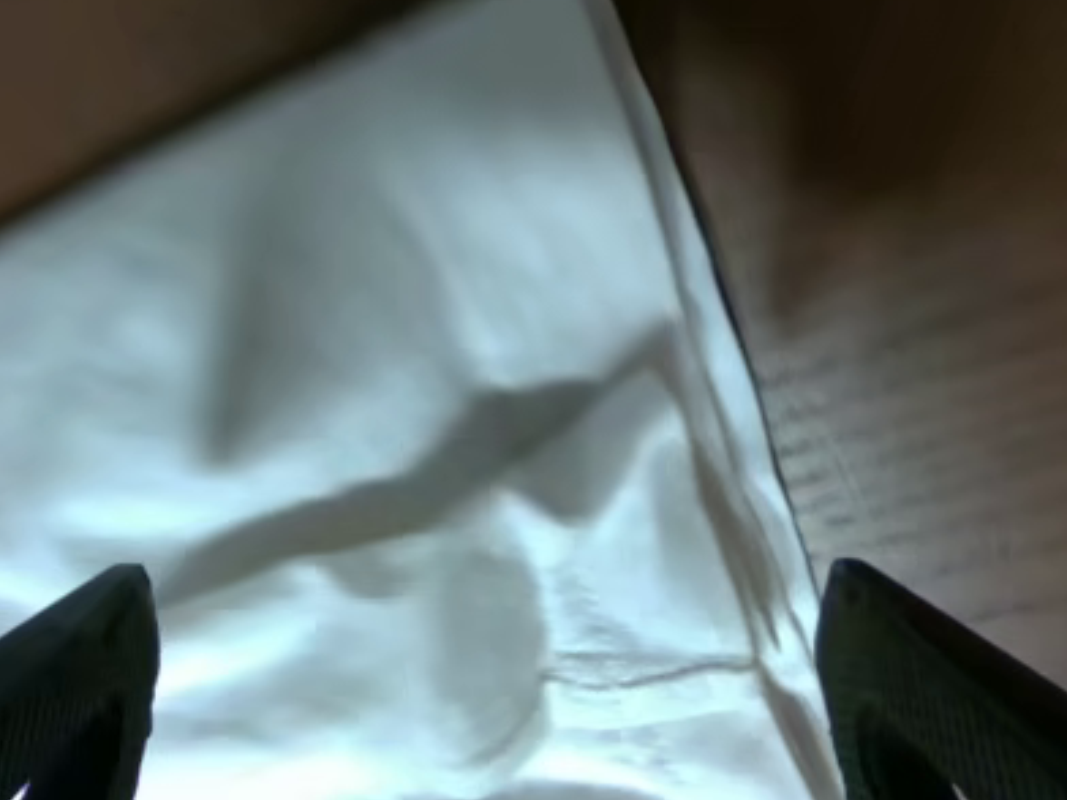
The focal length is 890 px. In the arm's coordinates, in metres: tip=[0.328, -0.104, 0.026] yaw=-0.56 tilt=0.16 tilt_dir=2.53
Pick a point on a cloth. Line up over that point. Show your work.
Cloth: at (336, 374)
Going straight down, the gripper lands at: (522, 449)
Error right in the picture ≈ -0.027 m
Error up in the picture ≈ 0.010 m
Picture right, in the arm's axes = (cos(yaw), sin(yaw)) = (cos(-0.56), sin(-0.56)) = (0.847, -0.531)
Picture up, in the arm's axes = (-sin(yaw), cos(yaw)) = (0.531, 0.847)
Move = error right × picture right + error up × picture up = -0.027 × (0.847, -0.531) + 0.010 × (0.531, 0.847) = (-0.018, 0.023) m
Target = tip + move = (0.328, -0.104) + (-0.018, 0.023) = (0.310, -0.081) m
Length of the move = √((-0.018)² + 0.023²) = 0.029 m
Lined up before the move (within 0.02 m)? 0.029 ≥ 0.02, so no
